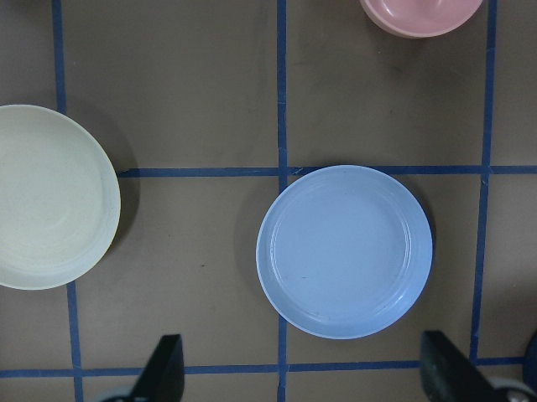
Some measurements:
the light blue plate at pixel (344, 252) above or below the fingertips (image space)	above
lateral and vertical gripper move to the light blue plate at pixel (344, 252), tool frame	0.07 m right; 0.03 m down
